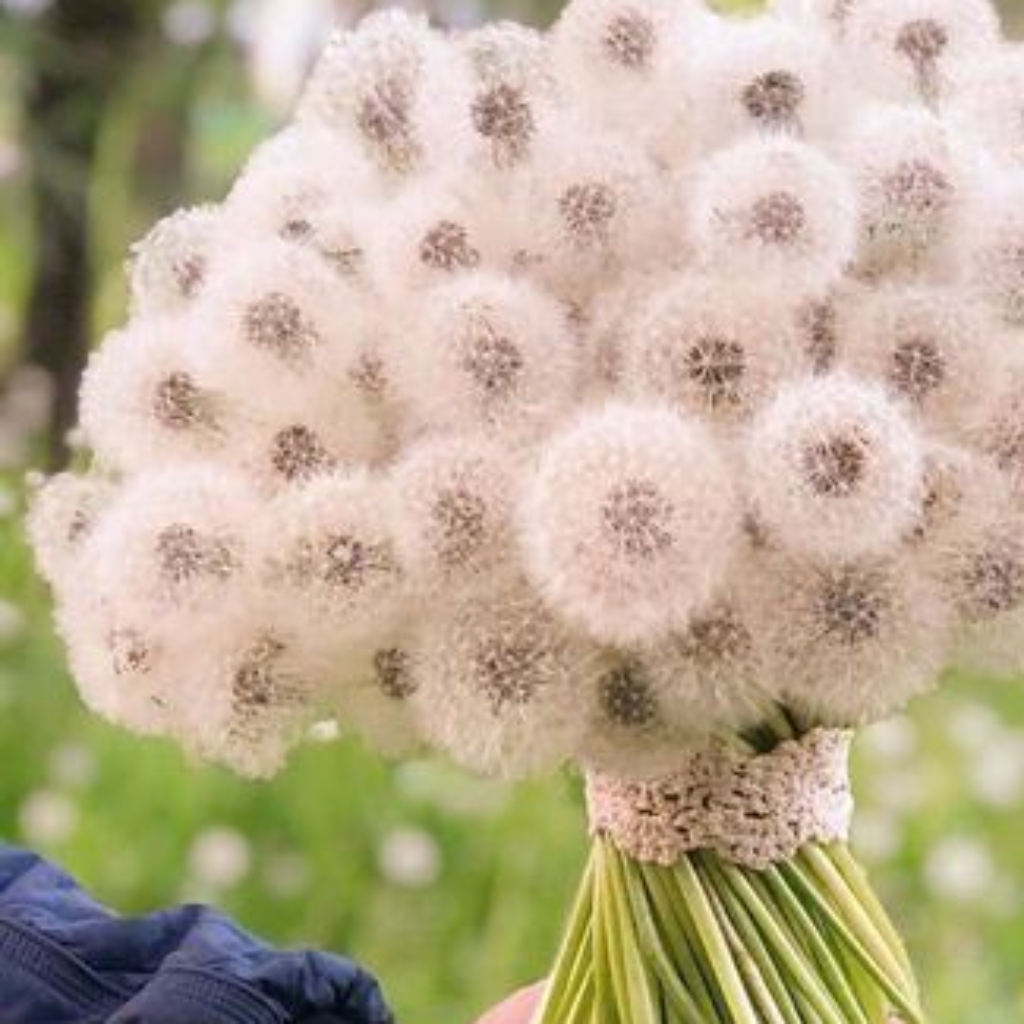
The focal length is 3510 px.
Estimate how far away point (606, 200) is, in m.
0.985
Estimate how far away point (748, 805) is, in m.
1.050
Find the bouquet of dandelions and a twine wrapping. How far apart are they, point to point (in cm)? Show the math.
Bouquet of dandelions: pixel (694, 464), depth ≈ 95.1 cm
Twine wrapping: pixel (732, 805), depth ≈ 104.7 cm
Difference across the image ≈ 10.0 cm
Depth difference = 104.7 - 95.1 = 9.6 cm
Straight-line distance = √(difference across the image² + depth difference²) = √(10.0² + 9.6²) = 13.9 cm
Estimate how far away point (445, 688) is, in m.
0.973
